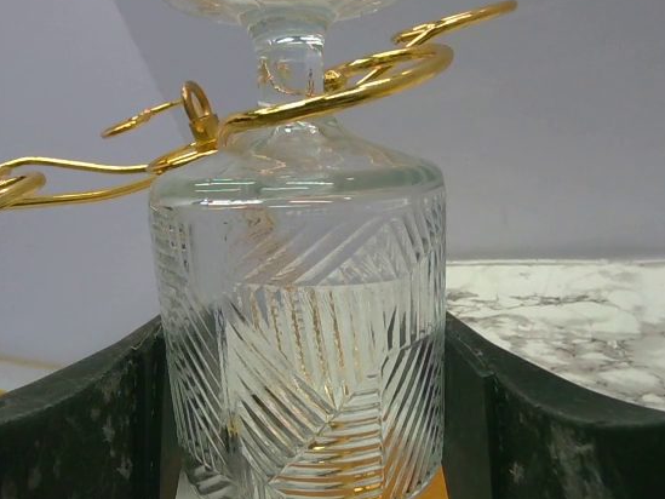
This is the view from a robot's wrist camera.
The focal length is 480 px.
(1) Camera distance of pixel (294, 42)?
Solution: 3.8 inches.
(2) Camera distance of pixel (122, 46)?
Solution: 29.5 inches.
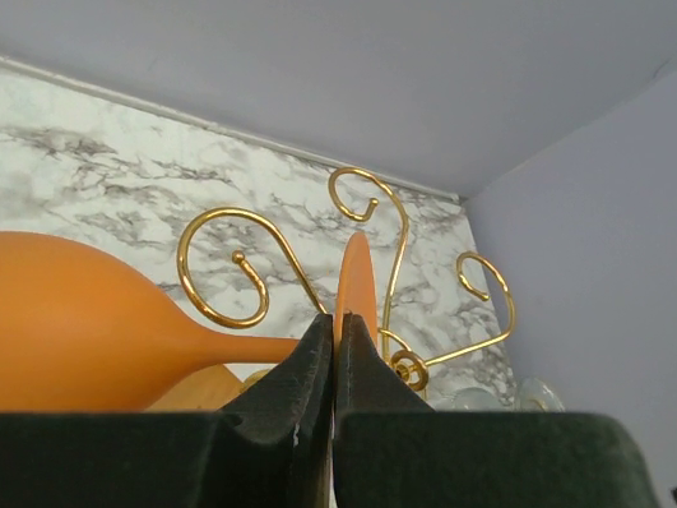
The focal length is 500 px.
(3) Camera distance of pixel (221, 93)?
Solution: 25.9 inches.
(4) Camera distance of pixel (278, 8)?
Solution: 21.6 inches.
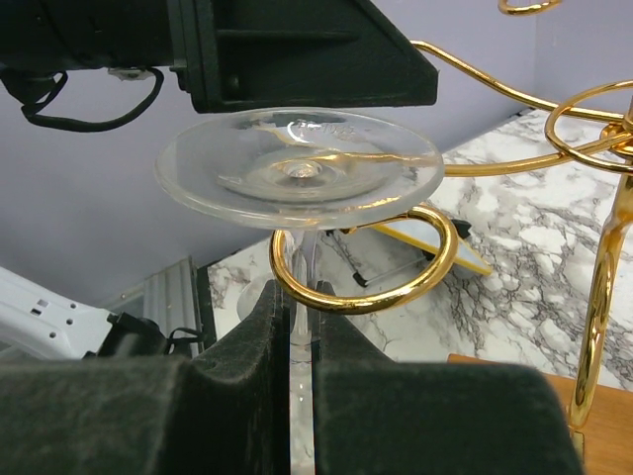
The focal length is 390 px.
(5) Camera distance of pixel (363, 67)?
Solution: 5.3 inches.
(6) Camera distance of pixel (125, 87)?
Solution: 20.9 inches.
